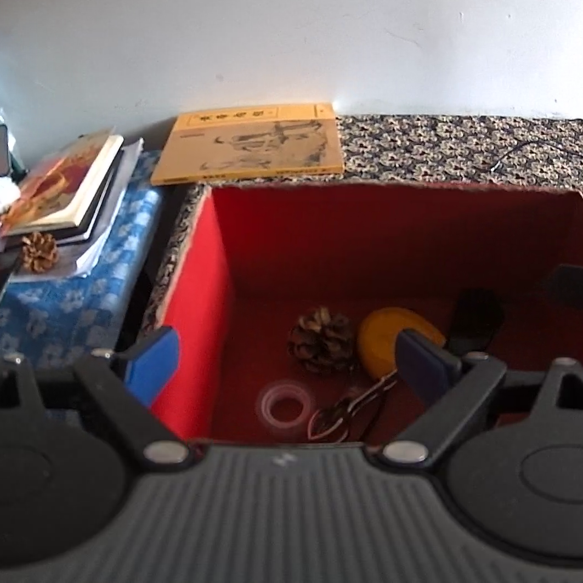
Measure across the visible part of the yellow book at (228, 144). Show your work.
True span ≈ 25.4 cm
Edge pixels: (163, 149), (339, 137)
Span in pixels = √((339 - 163)² + (149 - 137)²) = 176 px
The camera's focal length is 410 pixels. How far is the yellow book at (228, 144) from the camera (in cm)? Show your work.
Depth = focal length × true span / span in pixels = 410 × 25.4 / 176 = 59.2 cm
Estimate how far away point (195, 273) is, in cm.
25.8
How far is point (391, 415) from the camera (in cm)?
27.3
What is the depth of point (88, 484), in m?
0.048
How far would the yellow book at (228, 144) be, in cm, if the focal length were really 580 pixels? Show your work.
Depth = focal length × true span / span in pixels = 580 × 25.4 / 176 = 83.7 cm
